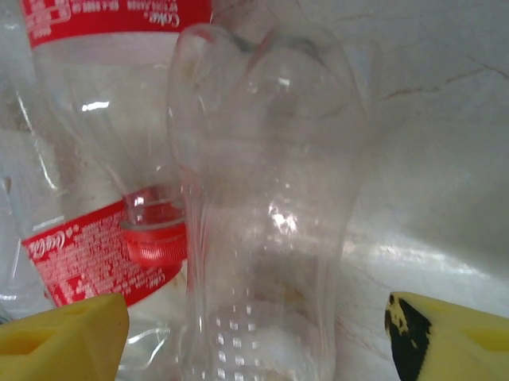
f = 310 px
(1) Without touching the camera, which way should the red cap at (161, 246) be moved sideways so that it's centred horizontally in the frame?
Solution: right
(2) To bring the red cap at (161, 246) to the red label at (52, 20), should the robot move it toward the left or the right side of the image?
Solution: left
(3) If the robot picked up the red cap at (161, 246) and carried it over to the red label, would it move up or down in the image?
Solution: up
(4) Quick check: if the gripper pushes 2 cm straight ahead, do the fingertips go beyond the red cap at (161, 246)? (Y/N)
Solution: N
